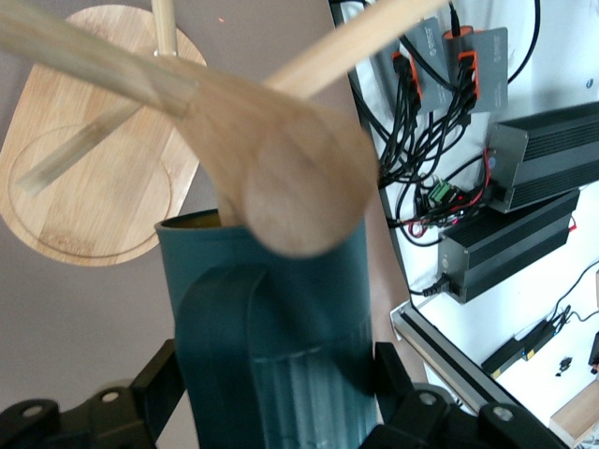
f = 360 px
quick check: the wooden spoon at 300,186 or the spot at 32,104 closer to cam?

wooden spoon at 300,186

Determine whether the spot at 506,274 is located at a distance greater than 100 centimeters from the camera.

No.

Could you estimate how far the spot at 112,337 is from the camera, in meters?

0.380

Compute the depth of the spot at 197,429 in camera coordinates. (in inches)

4.1

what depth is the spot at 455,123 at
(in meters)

0.400

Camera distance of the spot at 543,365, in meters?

1.057

